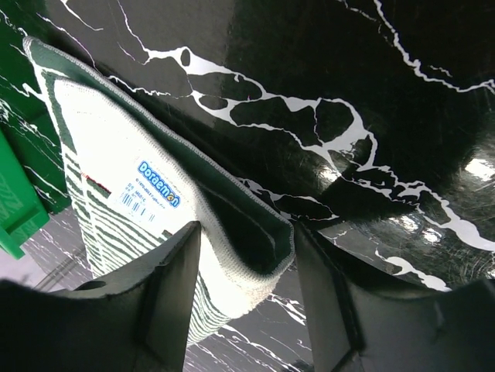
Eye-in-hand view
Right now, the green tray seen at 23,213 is 330 mm from the gripper tips.
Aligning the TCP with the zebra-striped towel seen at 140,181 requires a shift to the left.
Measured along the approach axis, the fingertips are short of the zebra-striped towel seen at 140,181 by 30 mm.
